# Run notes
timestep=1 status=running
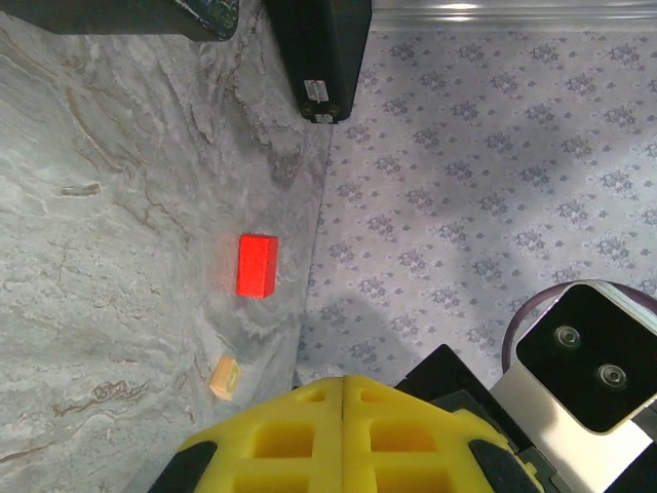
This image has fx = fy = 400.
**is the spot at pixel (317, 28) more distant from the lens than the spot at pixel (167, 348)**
Yes

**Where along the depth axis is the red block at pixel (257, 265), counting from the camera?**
395 millimetres

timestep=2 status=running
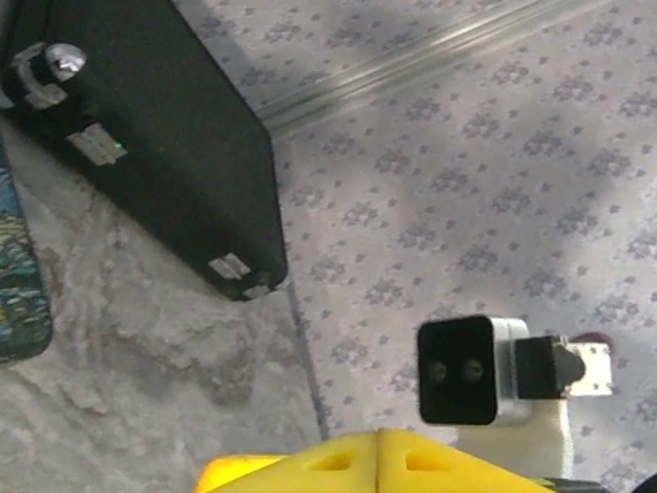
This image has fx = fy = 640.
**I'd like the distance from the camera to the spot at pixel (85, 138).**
415 millimetres

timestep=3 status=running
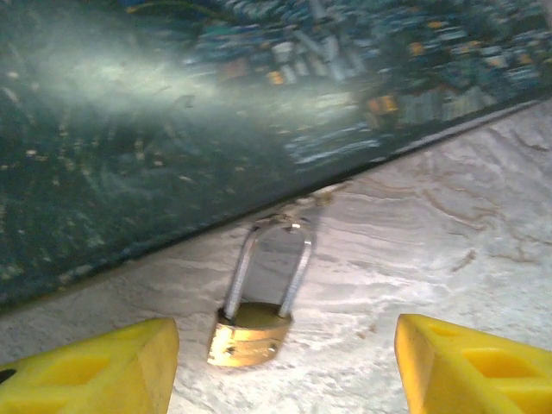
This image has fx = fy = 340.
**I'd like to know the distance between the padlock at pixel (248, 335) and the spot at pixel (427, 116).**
95 millimetres

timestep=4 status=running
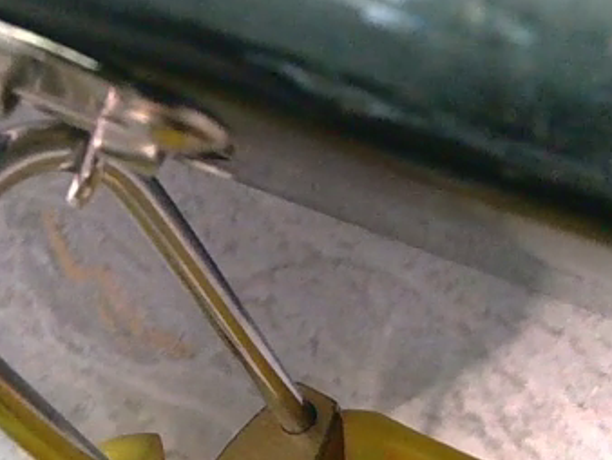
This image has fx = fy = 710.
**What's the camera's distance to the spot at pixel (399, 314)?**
115 millimetres

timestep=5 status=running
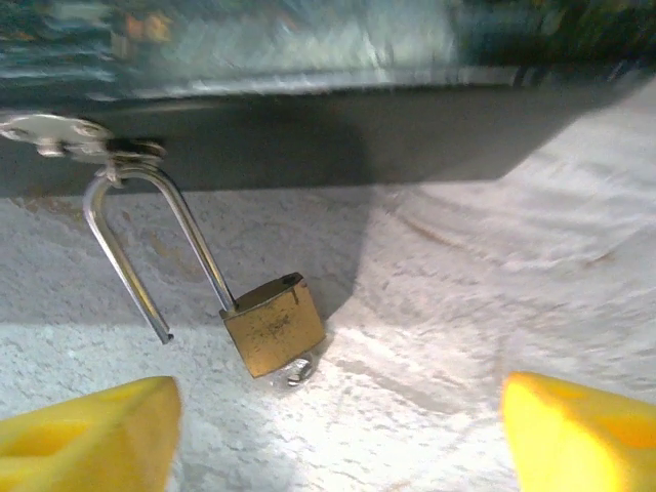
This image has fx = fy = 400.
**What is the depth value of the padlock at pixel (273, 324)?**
130 millimetres

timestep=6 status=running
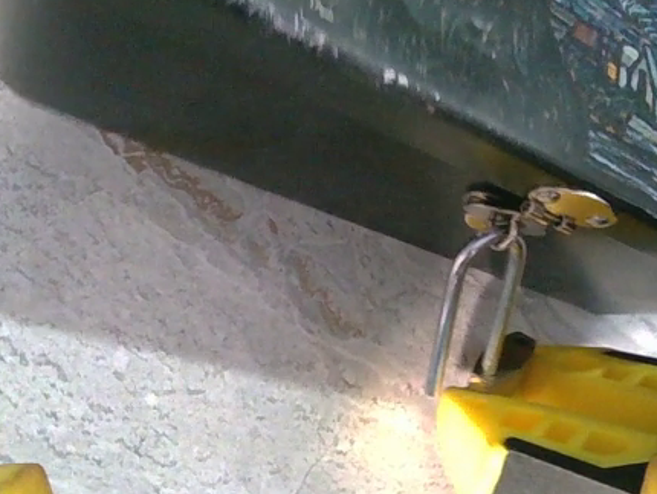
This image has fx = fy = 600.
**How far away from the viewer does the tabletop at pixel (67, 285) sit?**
152 millimetres

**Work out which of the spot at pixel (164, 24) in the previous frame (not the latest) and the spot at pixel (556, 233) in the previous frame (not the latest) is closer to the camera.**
The spot at pixel (164, 24) in the previous frame (not the latest)

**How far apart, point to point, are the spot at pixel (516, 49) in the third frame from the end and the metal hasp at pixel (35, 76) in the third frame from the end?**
34 millimetres

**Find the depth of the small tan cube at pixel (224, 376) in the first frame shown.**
371 millimetres

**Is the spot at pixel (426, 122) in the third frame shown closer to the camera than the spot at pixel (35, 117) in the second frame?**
Yes

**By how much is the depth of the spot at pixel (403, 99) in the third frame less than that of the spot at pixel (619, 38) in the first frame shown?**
618 millimetres

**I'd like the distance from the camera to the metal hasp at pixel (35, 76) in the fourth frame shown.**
51 millimetres

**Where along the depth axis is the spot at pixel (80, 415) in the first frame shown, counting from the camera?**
222 millimetres

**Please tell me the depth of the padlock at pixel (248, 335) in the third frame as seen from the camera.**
125 millimetres

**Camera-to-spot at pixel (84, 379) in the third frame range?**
72 millimetres

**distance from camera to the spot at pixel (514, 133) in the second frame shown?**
829 millimetres

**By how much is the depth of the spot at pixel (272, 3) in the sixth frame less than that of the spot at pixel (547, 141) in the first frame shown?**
620 millimetres

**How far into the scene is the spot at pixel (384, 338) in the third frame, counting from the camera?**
173 millimetres

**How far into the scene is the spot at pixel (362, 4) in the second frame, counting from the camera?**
795 millimetres

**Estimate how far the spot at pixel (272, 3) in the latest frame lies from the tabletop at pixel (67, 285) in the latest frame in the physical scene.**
96 millimetres

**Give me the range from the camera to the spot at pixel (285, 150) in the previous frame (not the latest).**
104 millimetres

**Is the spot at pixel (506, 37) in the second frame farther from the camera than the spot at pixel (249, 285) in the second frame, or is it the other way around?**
The spot at pixel (506, 37) in the second frame

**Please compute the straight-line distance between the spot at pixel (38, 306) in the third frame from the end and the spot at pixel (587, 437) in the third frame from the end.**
90 millimetres

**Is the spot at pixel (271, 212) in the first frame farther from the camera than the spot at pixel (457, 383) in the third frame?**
Yes

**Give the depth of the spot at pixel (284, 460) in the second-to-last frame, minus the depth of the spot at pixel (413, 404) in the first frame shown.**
75 millimetres

